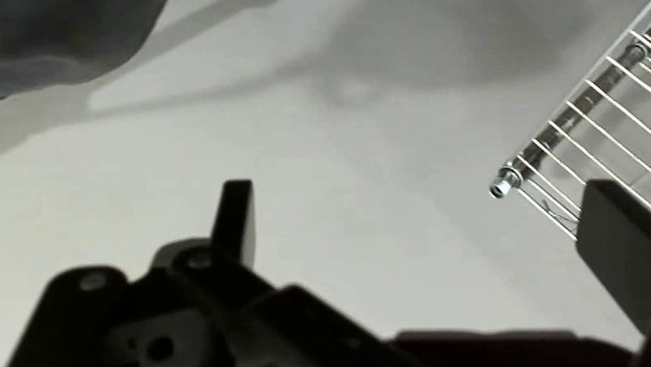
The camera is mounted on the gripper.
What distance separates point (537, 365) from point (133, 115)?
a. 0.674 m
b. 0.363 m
a.
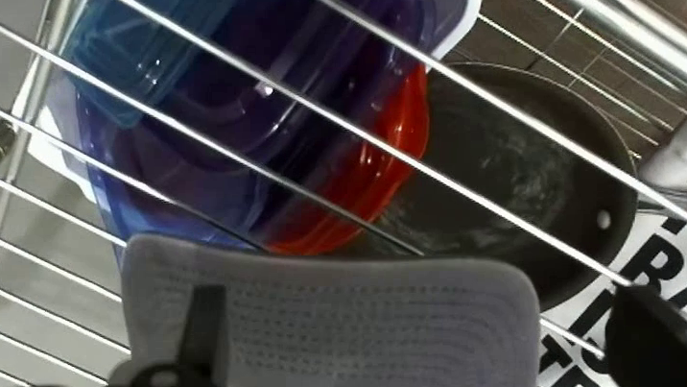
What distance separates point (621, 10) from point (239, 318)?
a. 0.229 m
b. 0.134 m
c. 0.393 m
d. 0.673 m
b.
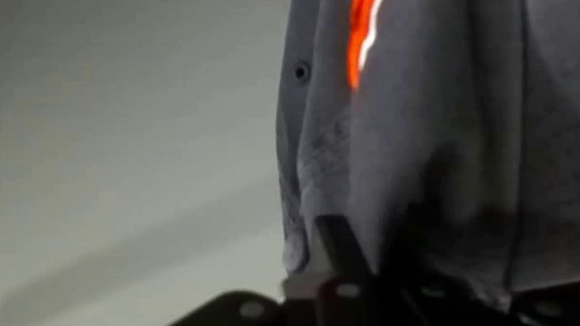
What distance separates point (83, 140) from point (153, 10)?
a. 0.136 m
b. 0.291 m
b.
